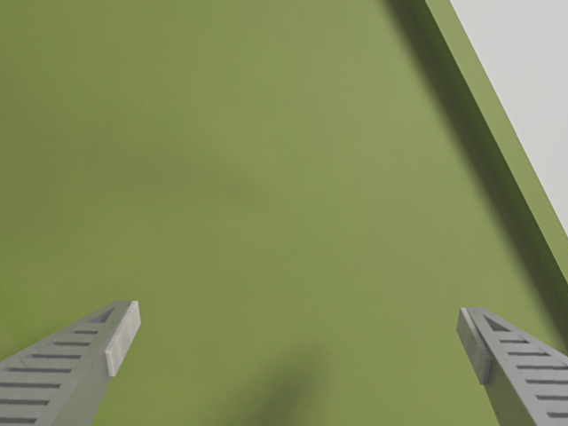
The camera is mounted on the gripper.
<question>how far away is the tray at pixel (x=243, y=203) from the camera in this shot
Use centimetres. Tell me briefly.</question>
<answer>16 cm or so.</answer>
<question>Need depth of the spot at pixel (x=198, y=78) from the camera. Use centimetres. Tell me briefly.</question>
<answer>Roughly 16 cm.</answer>
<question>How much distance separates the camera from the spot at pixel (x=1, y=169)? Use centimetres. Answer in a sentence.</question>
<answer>The spot at pixel (x=1, y=169) sits about 15 cm away.</answer>
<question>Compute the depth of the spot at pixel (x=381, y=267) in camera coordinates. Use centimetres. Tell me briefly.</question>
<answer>Around 16 cm.</answer>
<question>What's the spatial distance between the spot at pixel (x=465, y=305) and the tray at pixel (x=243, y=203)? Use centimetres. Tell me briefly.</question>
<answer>Best guess: 8 cm.</answer>
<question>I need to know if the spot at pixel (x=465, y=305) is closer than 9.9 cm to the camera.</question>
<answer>No.</answer>
